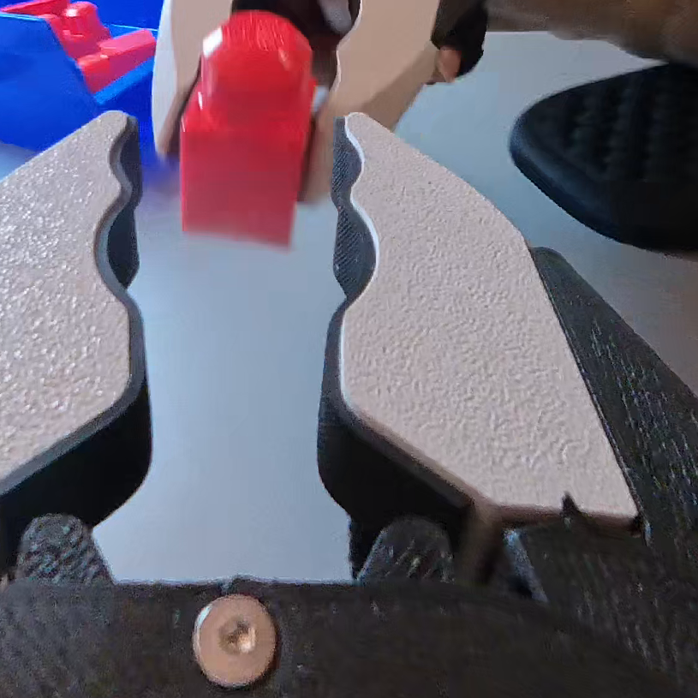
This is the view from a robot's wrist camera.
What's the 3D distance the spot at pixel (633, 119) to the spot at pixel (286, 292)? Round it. 19 centimeters
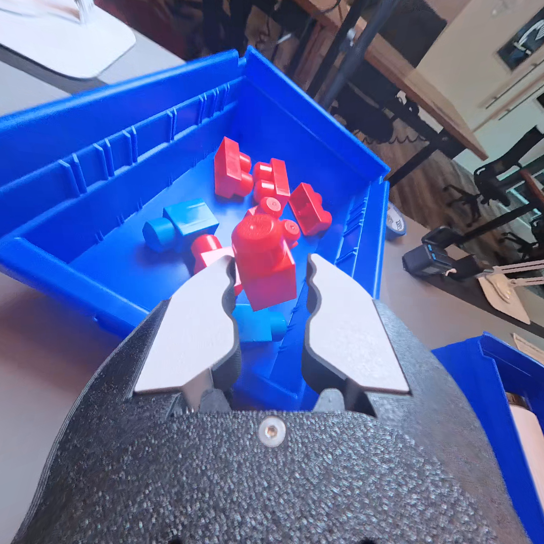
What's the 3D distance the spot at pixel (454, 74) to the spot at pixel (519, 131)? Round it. 164 centimeters
